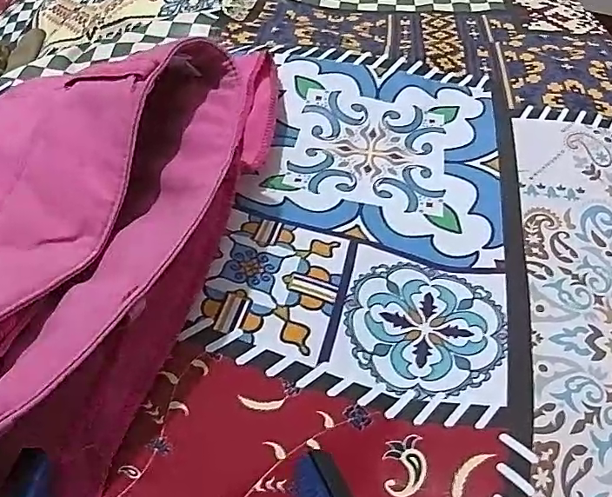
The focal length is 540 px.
1. camera distance: point column 456, row 140 less than point column 117, row 23?
Yes.
2. ok so point column 555, row 310 and point column 146, row 40, which one is further away from the camera in this shot
Answer in a sentence.
It's point column 146, row 40.
3. Give the depth of point column 484, row 318 relative to the camera. [millimeters] A rough figure will do. Tell me briefly.
192 millimetres or so.
4. Ranking point column 484, row 383 and point column 223, row 241 by distance from the camera, which comes out farther? Tell me briefly.
Probably point column 223, row 241.
5. Taking depth into account, what's the distance between point column 484, row 318 and point column 146, row 40 (millimeters)? A rough figure will do. Tell me briefly.
Approximately 278 millimetres.
